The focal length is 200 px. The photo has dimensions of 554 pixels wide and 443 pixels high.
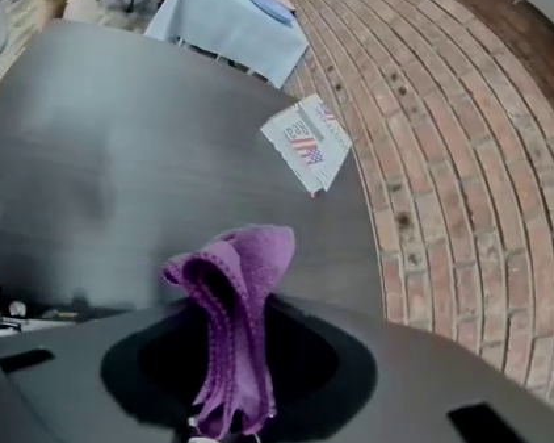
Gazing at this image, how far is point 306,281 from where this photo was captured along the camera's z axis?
33.4 centimetres

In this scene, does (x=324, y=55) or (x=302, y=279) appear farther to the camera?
(x=324, y=55)

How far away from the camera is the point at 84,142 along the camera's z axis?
153 mm

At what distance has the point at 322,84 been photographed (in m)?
0.687

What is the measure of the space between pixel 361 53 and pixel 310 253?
0.717 meters

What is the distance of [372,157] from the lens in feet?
1.818

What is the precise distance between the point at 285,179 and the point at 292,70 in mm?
812

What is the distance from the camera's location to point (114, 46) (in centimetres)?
18.2

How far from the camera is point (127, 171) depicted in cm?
18.5

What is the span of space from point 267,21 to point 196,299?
99.2cm

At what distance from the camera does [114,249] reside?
165 mm

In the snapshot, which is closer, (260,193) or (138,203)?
(138,203)

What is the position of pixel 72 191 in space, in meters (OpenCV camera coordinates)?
(-0.215, -0.027, 0.141)

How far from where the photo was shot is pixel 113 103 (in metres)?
0.180

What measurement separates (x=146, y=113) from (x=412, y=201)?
59.7 centimetres

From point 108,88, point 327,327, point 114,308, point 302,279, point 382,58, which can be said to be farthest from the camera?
point 382,58

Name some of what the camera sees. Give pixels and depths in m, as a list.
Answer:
- cloth (239, 288): 0.085 m

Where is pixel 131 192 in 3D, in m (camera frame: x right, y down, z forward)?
(-0.164, -0.030, 0.186)
